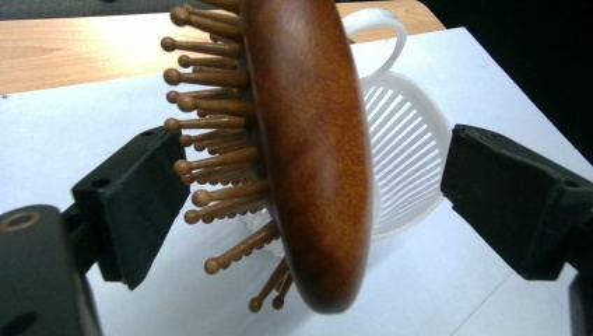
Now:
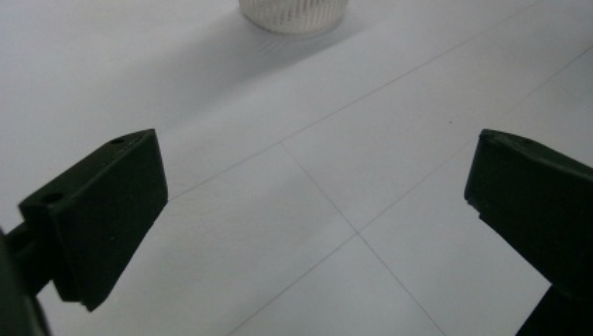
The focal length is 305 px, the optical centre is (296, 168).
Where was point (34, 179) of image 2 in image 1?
out of view
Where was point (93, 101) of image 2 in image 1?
out of view
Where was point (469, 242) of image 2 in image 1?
out of view
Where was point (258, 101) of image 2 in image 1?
out of view
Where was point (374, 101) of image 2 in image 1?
out of view
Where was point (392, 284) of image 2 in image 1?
out of view
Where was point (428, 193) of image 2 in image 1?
out of view
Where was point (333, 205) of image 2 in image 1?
out of view
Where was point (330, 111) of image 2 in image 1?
out of view
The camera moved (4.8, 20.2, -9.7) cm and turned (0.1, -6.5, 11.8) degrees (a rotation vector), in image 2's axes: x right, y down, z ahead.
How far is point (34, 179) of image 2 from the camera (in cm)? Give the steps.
Same point in image 1: out of view, so can't triangulate
Depth ≈ 20.4 cm
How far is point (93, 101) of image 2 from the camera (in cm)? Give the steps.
Same point in image 1: out of view, so can't triangulate
Depth ≈ 24.4 cm
